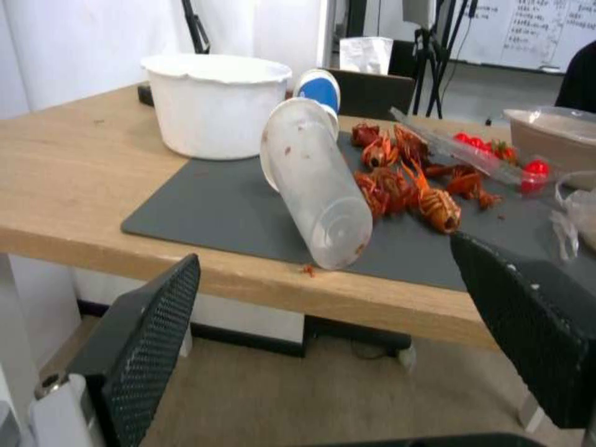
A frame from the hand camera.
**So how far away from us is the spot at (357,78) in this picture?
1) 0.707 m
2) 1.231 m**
1

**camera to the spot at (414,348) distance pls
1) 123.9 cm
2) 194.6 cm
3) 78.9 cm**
1

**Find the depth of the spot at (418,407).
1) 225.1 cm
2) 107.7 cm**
2

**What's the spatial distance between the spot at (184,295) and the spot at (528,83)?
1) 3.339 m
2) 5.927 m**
1

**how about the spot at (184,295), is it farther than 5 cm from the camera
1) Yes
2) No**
1

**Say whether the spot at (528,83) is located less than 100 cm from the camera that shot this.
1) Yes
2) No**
2

